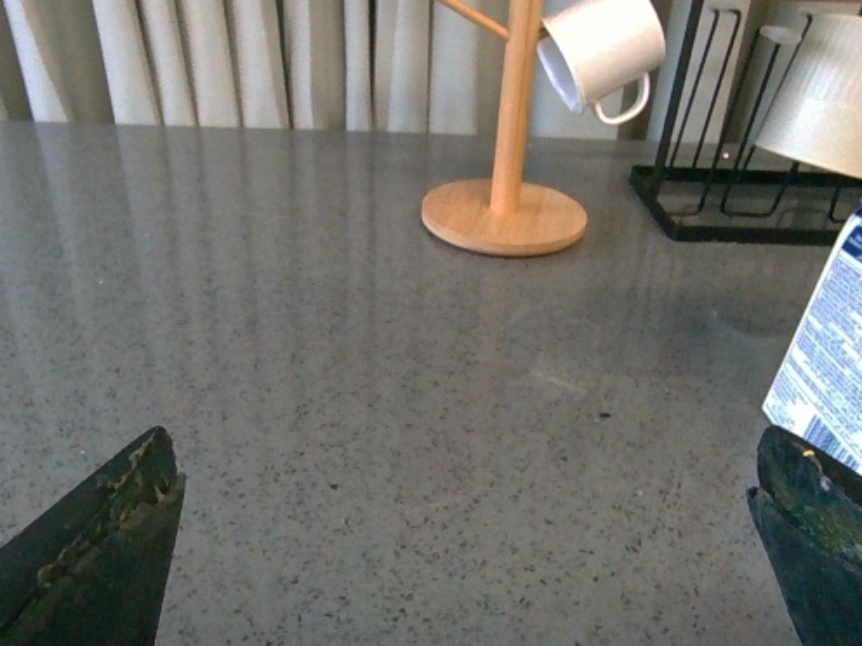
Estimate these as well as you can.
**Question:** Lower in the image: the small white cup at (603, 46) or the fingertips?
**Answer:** The fingertips.

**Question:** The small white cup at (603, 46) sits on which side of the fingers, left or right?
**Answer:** right

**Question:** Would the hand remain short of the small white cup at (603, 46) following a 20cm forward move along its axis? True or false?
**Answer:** True.

